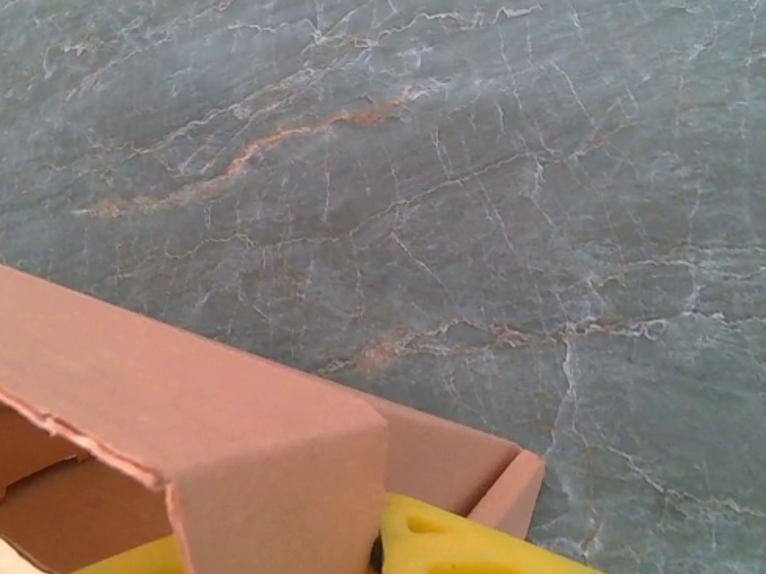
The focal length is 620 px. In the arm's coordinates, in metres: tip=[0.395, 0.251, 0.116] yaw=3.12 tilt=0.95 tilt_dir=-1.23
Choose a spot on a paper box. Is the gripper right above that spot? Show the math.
Paper box: pixel (135, 443)
Going straight down, the gripper lands at: (338, 523)
Gap right in the image ≈ 0.007 m (measured parallel to the ground, though from here the point appears left of the landing spot)
Gap up in the image ≈ 0.004 m
Image right, in the arm's axes = (cos(yaw), sin(yaw)) = (cos(3.12), sin(3.12)) = (-1.000, 0.022)
Image up, in the arm's axes = (-sin(yaw), cos(yaw)) = (-0.022, -1.000)
Move = gap right × image right + gap up × image up = 0.007 × (-1.000, 0.022) + 0.004 × (-0.022, -1.000) = (-0.007, -0.004) m
Goal = tip + move = (0.395, 0.251) + (-0.007, -0.004) = (0.388, 0.247) m
Distance to move = √((-0.007)² + (-0.004)²) = 0.008 m
Lined up (within 0.02 m)? 0.008 < 0.02, so yes
